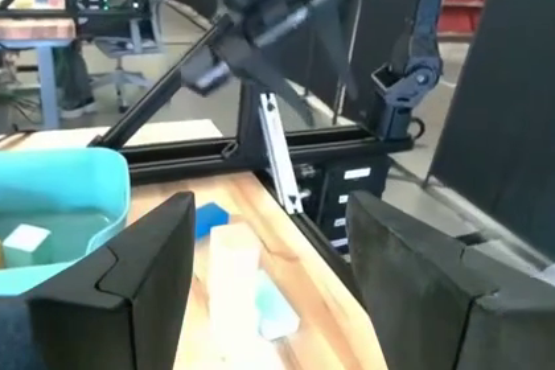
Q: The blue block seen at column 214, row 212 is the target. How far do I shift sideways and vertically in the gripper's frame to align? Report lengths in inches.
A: left 1.4 in and down 7.3 in
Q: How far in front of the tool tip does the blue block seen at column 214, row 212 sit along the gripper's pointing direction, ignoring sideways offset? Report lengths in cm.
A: approximately 32.7 cm
